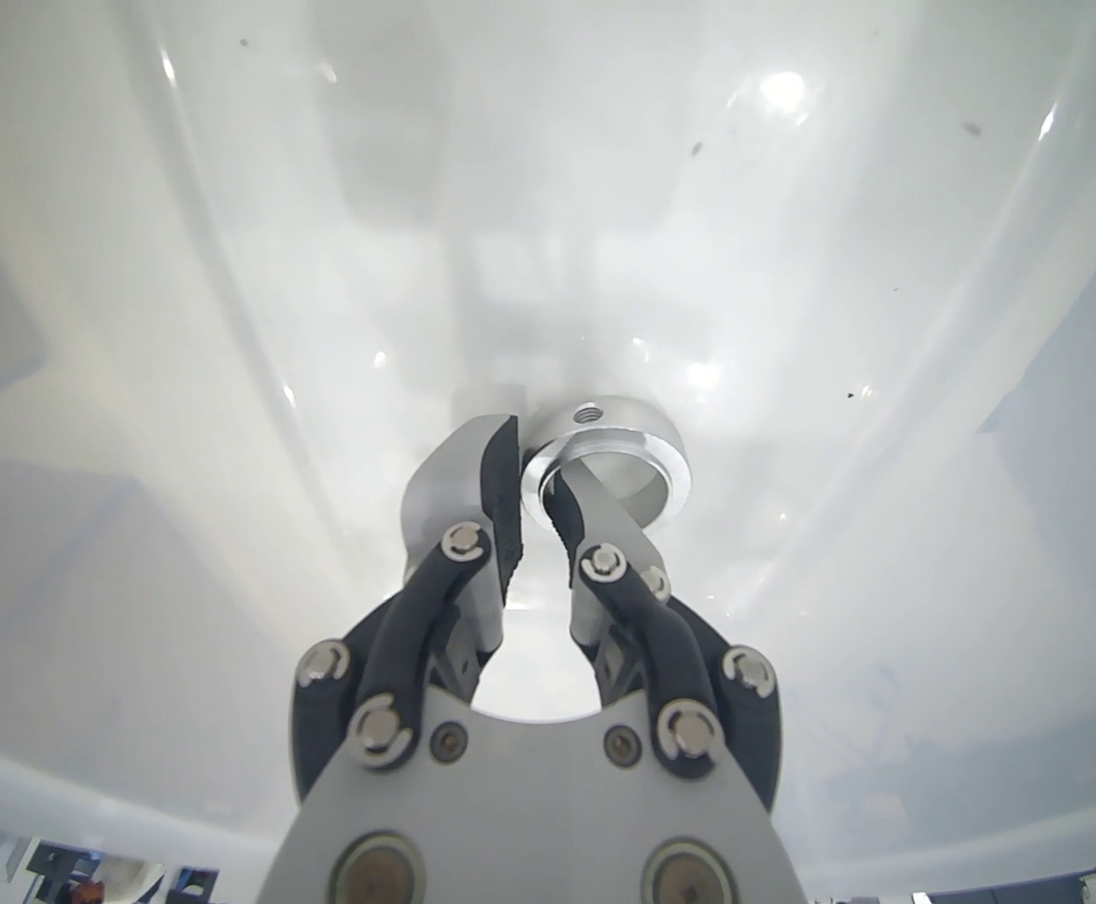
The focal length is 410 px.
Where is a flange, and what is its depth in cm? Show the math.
Position in the image: (626, 441)
Opposite edges: (526, 462), (686, 461)
Apparent span = √((686 − 526)² + (462 − 461)²) = 160 px
Real span ≈ 4.5 cm
Distance from the camera = focal length × real span / apparent span = 410 × 4.5 / 160 = 11.5 cm
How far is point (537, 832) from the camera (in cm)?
5.0
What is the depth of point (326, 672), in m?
0.07
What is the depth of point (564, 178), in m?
0.08
